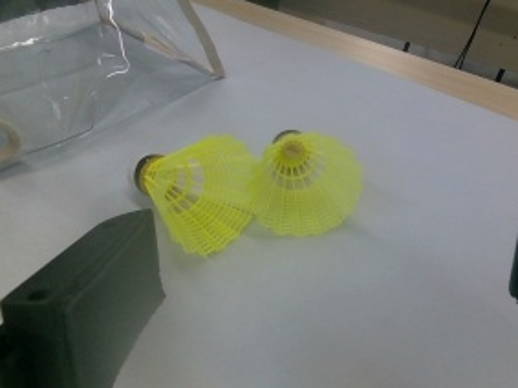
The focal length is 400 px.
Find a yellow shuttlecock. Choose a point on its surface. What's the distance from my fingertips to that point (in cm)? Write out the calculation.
Where the fingertips would meet: pixel (331, 222), depth ~ 11.2 cm
Yellow shuttlecock: pixel (306, 182), depth ~ 22.9 cm
Forward = object depth - fingertip depth = 22.9 - 11.2 = 11.7 cm
Right of the fingertips ~ -0.5 cm
Down from the fingertips ~ -1.6 cm
Total distance = sqrt(forward**2 + right**2 + down**2) = sqrt(11.7**2 + (-0.5)**2 + (-1.6)**2) = 11.8 cm
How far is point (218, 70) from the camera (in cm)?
36.3
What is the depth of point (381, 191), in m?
0.27
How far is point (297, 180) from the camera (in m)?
0.23
